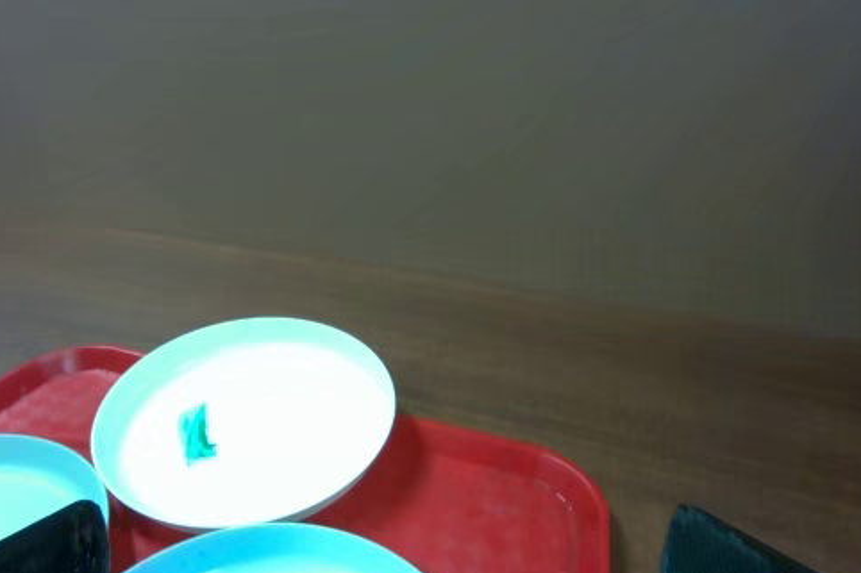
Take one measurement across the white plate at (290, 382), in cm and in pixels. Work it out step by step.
Real size ≈ 18.1 cm
Edge pixels: (92, 440), (394, 404)
Size in the image = √((394 - 92)² + (440 - 404)²) = 304 px
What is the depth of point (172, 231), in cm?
71.4
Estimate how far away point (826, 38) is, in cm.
45.3
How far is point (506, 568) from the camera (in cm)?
30.0
